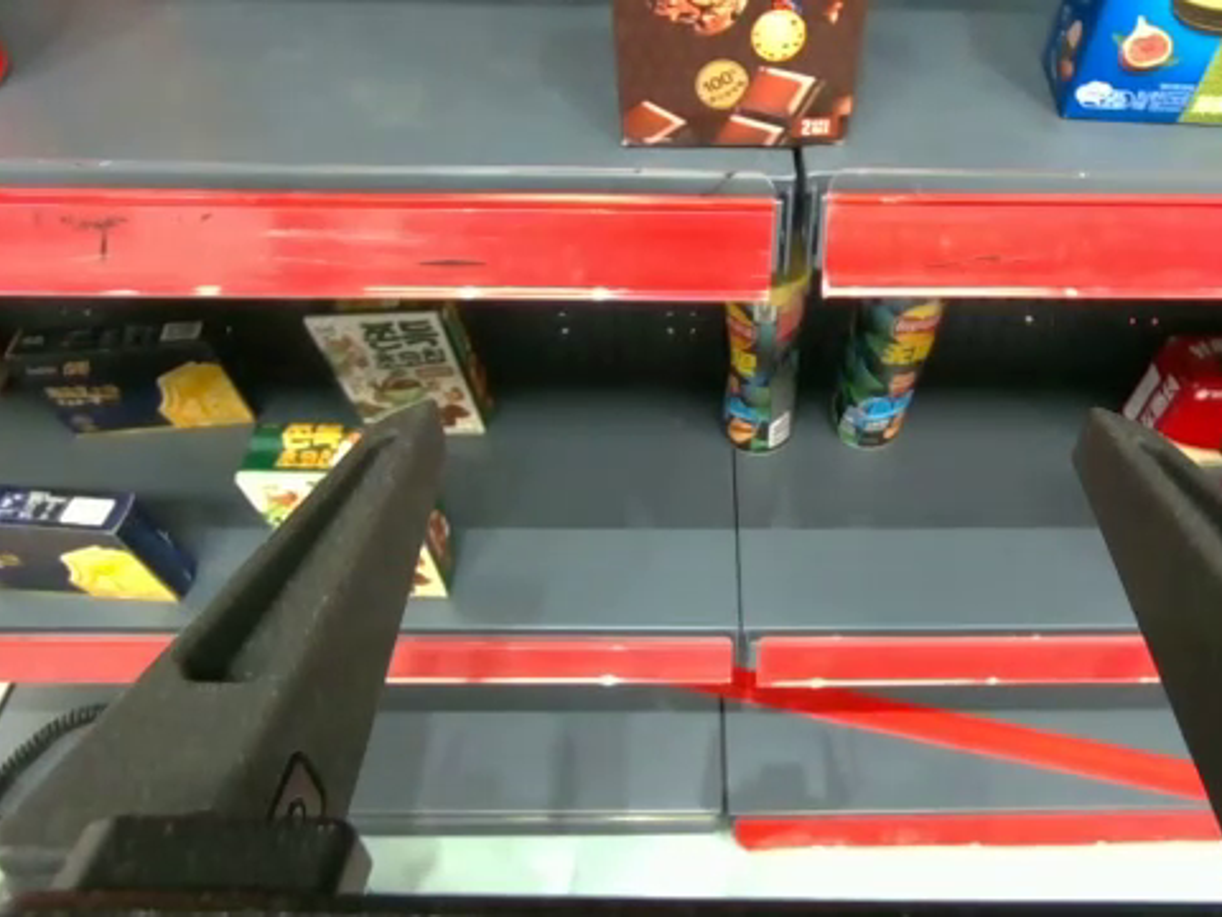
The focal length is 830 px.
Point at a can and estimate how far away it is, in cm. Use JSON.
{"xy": [894, 322], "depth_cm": 61.5}
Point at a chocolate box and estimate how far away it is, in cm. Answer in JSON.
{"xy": [737, 64], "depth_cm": 30.7}
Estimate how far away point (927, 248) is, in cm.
32.9
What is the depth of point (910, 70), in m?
0.362
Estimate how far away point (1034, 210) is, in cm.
32.0
